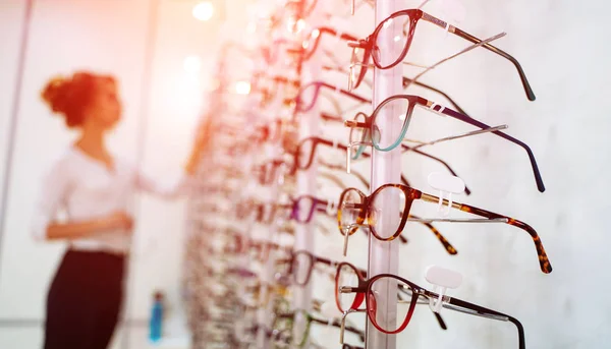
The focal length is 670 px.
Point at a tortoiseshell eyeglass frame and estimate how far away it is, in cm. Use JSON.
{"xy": [431, 198], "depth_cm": 46.9}
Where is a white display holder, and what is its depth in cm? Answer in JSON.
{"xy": [445, 189], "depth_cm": 46.4}
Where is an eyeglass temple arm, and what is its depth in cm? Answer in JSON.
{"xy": [509, 221], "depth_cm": 44.7}
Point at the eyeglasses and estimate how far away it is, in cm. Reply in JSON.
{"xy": [400, 215], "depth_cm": 54.3}
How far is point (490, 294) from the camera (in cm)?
56.8
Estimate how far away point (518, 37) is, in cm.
55.2
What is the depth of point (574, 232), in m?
0.497
